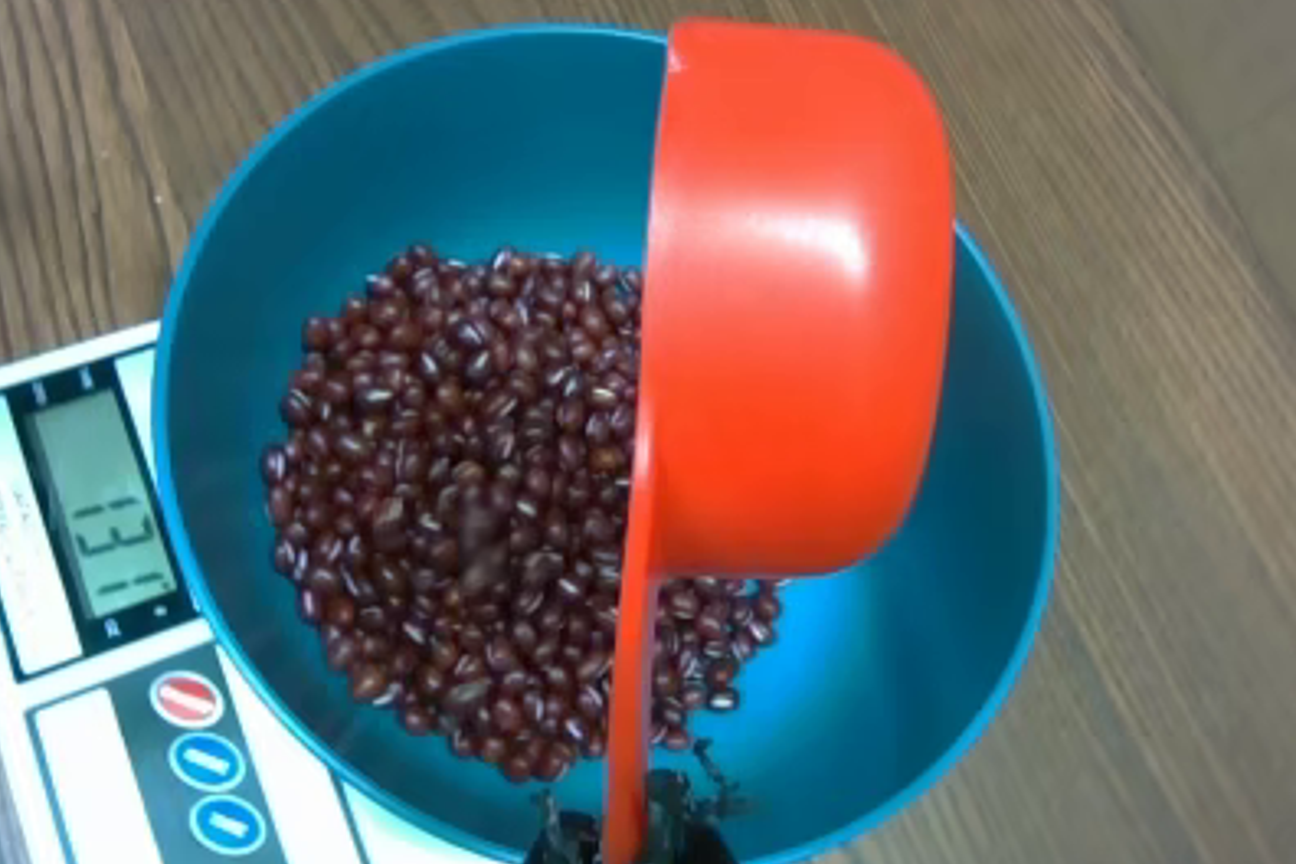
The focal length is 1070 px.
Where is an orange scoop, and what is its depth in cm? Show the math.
Position in the image: (803, 162)
Opposite edges: (637, 444), (921, 467)
Apparent span = √((921 − 637)² + (467 − 444)²) = 285 px
Real span ≈ 2.9 cm
Distance from the camera = focal length × real span / apparent span = 1070 × 2.9 / 285 = 10.9 cm
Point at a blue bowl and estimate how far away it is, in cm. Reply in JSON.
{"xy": [476, 145], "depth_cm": 23.4}
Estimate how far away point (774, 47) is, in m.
0.11
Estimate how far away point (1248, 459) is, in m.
0.37
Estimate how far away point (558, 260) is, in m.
0.26
